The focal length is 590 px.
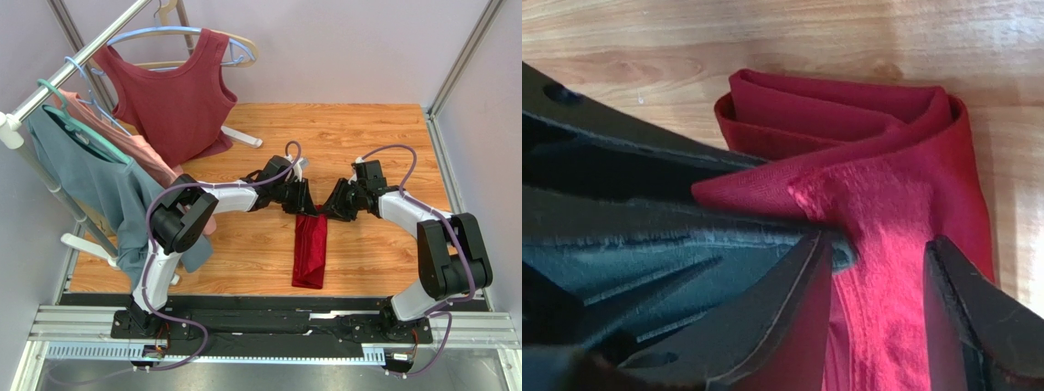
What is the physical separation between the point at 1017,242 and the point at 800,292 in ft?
0.27

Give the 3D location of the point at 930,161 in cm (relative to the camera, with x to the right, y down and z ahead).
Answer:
(3.6, -0.8, 14.1)

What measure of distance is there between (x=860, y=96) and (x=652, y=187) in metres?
0.06

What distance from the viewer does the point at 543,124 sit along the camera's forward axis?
15.2 centimetres

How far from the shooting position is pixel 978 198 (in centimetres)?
15.3

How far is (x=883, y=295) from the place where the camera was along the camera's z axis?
163mm

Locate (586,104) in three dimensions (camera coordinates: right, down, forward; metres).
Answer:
(-0.050, -0.024, 0.162)

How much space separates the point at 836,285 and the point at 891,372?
37 millimetres

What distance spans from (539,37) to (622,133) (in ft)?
0.55

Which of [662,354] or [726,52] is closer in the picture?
[662,354]

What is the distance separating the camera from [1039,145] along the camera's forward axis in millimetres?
140

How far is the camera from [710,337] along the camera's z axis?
0.287 feet

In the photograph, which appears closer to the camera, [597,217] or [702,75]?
[597,217]

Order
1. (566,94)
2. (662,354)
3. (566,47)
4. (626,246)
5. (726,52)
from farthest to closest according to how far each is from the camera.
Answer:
(566,47) > (726,52) > (566,94) > (626,246) > (662,354)

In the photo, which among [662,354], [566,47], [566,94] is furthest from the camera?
[566,47]

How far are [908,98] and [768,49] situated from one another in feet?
0.18

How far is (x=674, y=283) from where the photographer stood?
153 millimetres

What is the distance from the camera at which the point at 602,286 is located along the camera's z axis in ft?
0.51

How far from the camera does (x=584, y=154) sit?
15.8cm

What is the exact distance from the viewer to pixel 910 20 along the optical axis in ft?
0.49

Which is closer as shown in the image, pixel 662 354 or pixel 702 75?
pixel 662 354

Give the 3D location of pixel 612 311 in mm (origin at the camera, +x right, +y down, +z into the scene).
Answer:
(-42, 29, 157)

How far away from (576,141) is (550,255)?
0.03m
